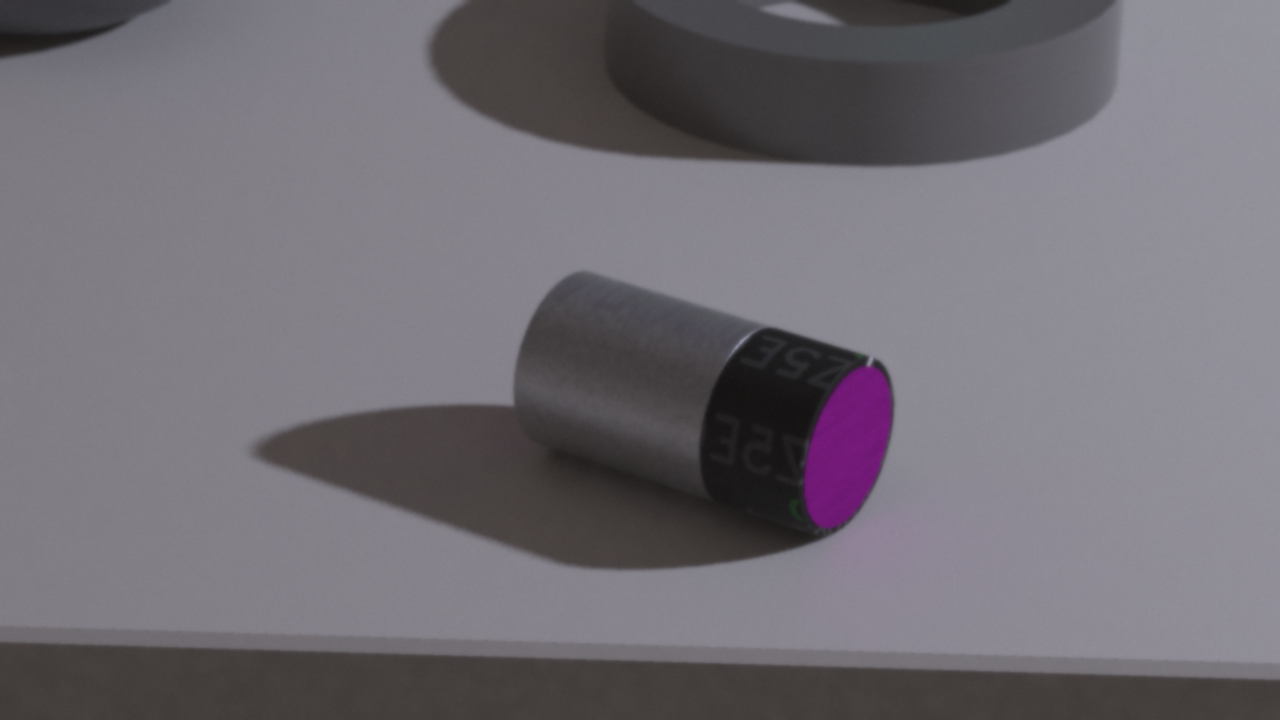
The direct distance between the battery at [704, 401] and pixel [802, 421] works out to 20mm.
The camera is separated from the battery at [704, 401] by 733mm.
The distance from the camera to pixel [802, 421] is 723mm.
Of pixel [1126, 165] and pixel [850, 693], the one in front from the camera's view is pixel [850, 693].
